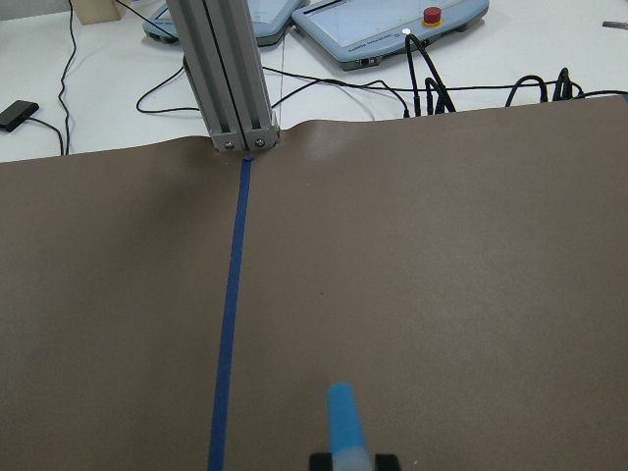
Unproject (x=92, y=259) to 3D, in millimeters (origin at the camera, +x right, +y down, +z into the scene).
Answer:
(-204, 23, 417)

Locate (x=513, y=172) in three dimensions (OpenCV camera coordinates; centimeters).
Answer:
(18.6, -5.8, 42.3)

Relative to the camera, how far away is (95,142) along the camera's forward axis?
0.720 meters

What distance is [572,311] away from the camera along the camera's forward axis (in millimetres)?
327

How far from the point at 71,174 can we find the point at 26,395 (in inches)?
10.04

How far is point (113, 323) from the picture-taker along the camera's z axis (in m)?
0.370

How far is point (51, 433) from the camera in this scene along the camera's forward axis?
31.7 cm

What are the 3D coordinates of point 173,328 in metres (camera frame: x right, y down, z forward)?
(-0.112, 0.075, 0.360)

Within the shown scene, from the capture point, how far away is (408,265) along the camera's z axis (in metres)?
0.371

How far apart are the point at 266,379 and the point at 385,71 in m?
0.581

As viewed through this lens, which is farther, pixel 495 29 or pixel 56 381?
pixel 495 29

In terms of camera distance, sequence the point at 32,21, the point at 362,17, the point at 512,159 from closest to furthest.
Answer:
the point at 512,159, the point at 362,17, the point at 32,21

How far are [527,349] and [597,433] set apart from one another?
0.062 m

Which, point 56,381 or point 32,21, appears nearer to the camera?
point 56,381

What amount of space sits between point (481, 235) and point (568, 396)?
14.0 cm

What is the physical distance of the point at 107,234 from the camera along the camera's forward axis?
436mm

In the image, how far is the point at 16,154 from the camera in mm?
724

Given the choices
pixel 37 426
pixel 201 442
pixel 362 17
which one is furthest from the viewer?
pixel 362 17

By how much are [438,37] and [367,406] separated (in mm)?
676

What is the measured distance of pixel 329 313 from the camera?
0.351 metres

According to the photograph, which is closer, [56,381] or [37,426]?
[37,426]

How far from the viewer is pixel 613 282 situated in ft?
1.111

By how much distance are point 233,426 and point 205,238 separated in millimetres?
173
